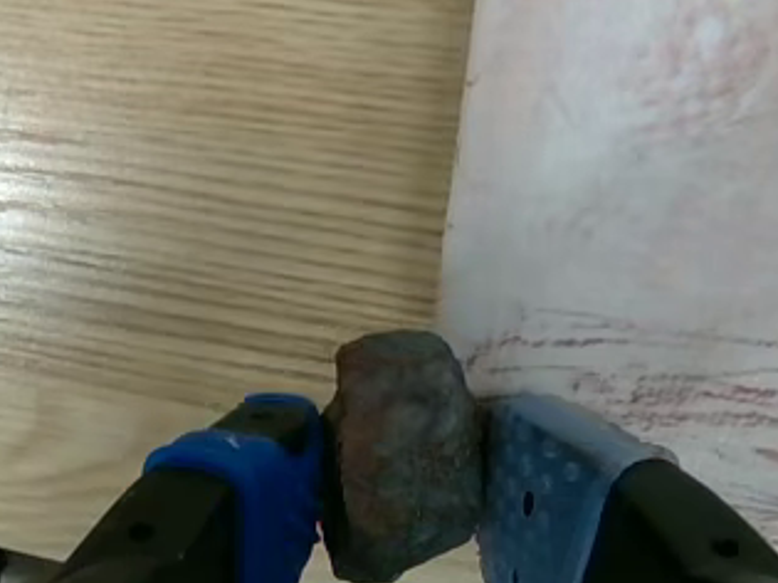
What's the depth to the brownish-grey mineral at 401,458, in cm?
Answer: Around 13.6 cm.
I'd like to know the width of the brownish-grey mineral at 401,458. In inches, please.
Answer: Just about 0.9 in.
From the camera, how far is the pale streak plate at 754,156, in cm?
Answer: Roughly 10.2 cm from the viewpoint.
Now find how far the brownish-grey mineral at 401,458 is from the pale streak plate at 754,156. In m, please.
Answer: 0.058 m or so.
